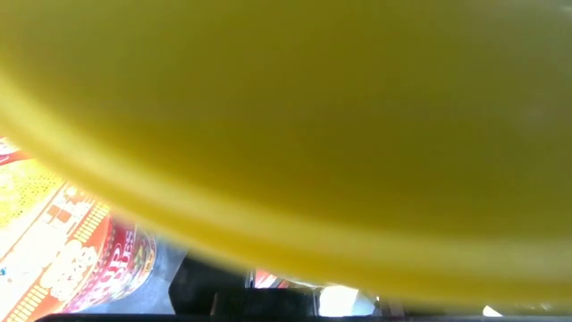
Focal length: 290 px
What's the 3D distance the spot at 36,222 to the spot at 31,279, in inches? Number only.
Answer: 1.1
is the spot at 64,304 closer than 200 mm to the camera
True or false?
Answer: True
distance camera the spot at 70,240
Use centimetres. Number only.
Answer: 14.1
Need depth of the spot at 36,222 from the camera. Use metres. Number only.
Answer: 0.144
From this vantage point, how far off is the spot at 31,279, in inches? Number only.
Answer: 5.2
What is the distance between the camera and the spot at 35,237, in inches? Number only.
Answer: 5.5
